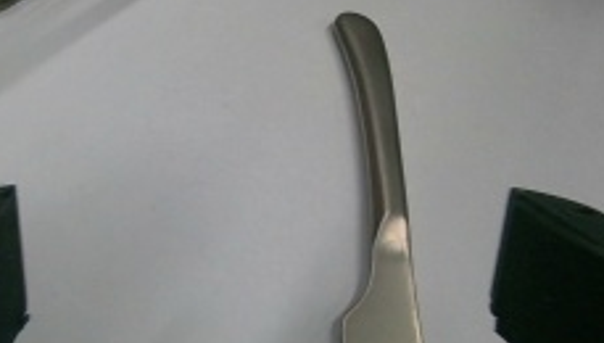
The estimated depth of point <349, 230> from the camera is 17.5 cm.
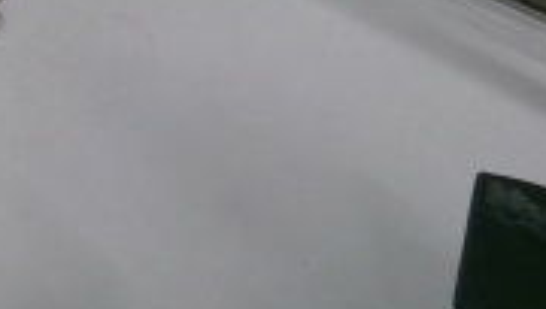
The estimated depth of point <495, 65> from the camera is 17.6 cm.
